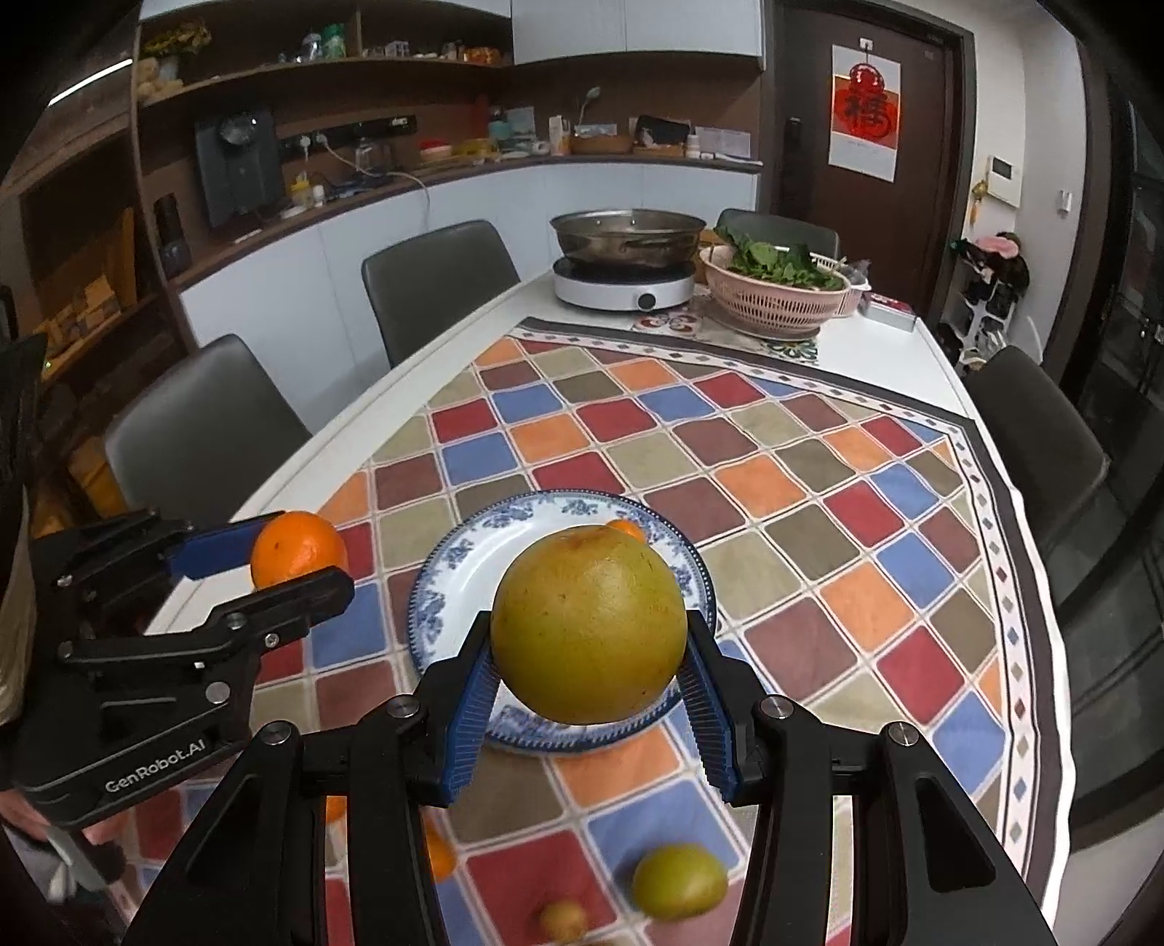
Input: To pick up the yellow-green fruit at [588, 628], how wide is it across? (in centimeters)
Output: 4.2 cm or so.
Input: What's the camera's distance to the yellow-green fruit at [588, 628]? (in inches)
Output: Looks like 3.3 in.
